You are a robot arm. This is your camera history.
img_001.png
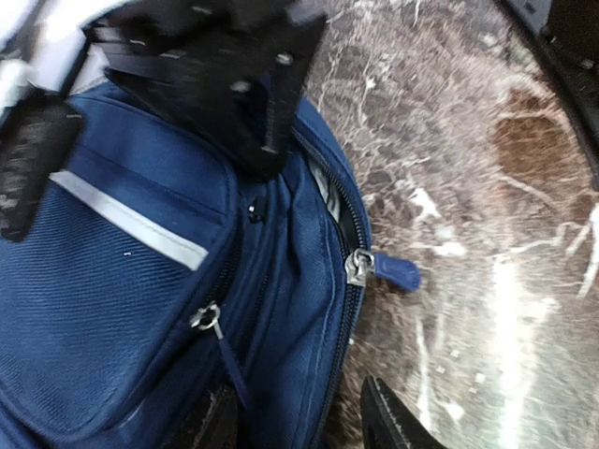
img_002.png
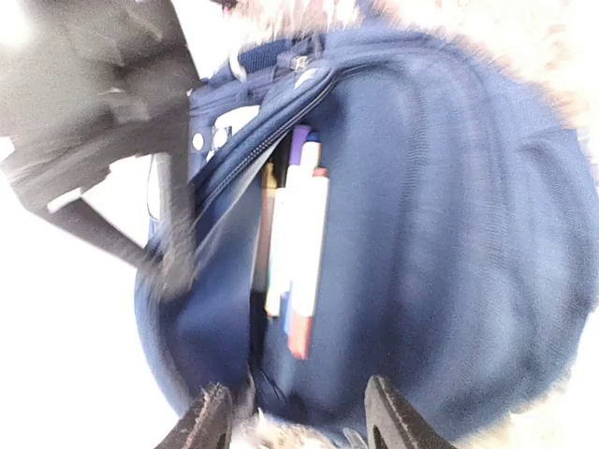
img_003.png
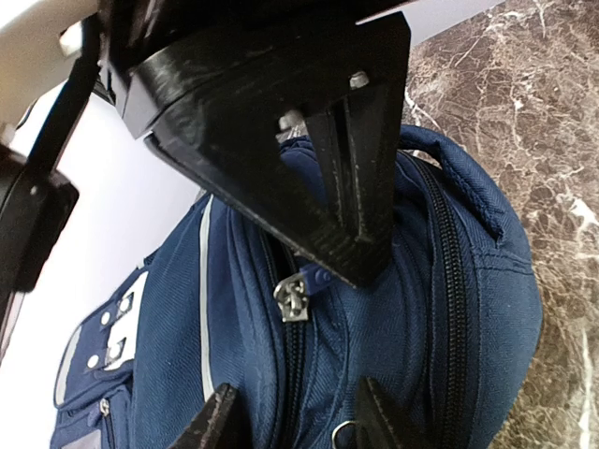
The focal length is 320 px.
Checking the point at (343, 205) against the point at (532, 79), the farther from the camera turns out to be the point at (532, 79).
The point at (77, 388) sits 8.8 inches from the camera.
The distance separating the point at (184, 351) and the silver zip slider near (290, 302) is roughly 2.6 inches.
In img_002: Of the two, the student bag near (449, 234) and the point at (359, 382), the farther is the point at (359, 382).
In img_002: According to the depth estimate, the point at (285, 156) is 9.1 inches from the camera.
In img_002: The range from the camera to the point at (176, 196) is 4.0 inches.
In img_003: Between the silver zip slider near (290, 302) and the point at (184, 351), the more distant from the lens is the point at (184, 351).
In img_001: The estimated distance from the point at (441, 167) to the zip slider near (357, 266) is 3.2 inches.
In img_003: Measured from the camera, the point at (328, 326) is 3.8 inches away.
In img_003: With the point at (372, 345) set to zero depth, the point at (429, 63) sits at 7.0 inches.
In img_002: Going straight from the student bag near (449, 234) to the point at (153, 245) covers 5.2 inches.
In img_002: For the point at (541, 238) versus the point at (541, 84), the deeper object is the point at (541, 84).
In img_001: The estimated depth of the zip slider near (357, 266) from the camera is 5.0 inches.
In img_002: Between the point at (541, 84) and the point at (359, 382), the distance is 9.2 inches.
